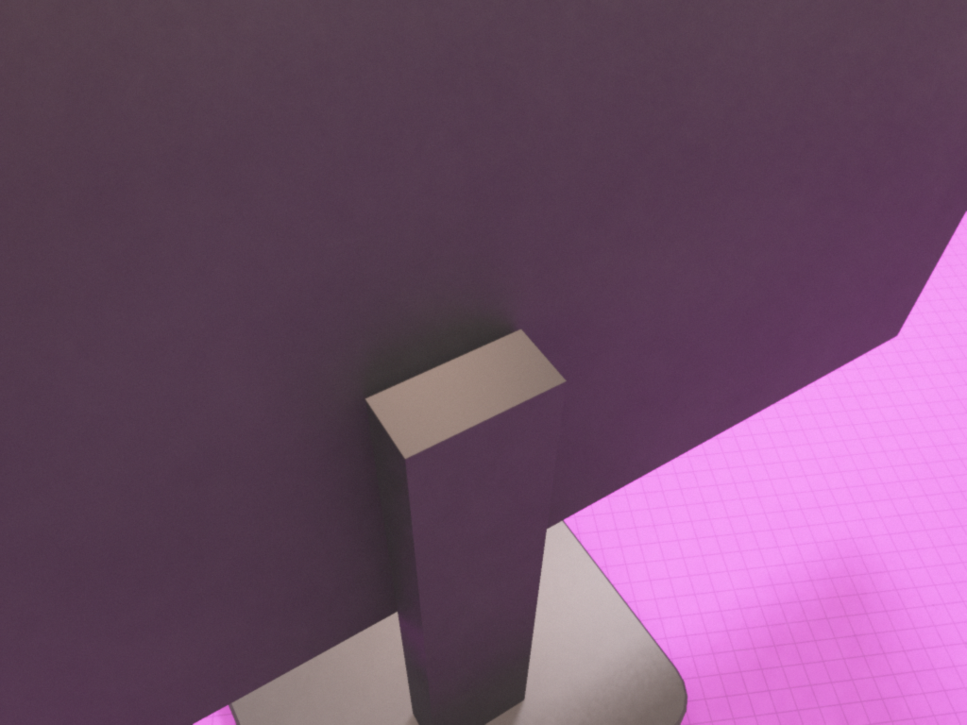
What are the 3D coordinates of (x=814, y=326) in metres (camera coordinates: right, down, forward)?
(0.156, -0.017, 0.404)

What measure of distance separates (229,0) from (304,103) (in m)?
0.027

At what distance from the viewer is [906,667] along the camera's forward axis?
19.20 inches

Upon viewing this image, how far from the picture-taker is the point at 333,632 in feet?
1.142

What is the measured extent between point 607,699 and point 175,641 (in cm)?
26.0

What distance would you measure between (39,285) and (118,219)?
0.069ft

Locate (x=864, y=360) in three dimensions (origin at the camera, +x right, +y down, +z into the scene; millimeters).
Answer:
(284, -2, 640)

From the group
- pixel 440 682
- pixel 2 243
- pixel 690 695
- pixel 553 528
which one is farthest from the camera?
pixel 553 528

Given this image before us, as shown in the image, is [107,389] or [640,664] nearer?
[107,389]

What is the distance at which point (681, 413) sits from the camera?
15.31 inches

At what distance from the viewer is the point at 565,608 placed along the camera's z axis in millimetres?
498

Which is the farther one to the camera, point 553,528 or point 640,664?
point 553,528

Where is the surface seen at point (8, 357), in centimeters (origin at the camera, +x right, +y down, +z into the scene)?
(-10.0, -0.1, 18.1)

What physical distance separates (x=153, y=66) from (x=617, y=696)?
410mm

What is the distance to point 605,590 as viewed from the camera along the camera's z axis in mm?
506

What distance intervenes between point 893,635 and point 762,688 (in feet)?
0.291

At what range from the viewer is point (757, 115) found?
26.8 cm

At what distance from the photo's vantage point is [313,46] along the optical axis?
172mm

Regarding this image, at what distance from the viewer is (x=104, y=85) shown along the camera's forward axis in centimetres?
15.5

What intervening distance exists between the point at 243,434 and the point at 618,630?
31.9 cm

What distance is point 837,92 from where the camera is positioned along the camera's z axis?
283 mm

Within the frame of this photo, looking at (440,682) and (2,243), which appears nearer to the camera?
(2,243)

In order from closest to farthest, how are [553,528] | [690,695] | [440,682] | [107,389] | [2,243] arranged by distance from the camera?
1. [2,243]
2. [107,389]
3. [440,682]
4. [690,695]
5. [553,528]
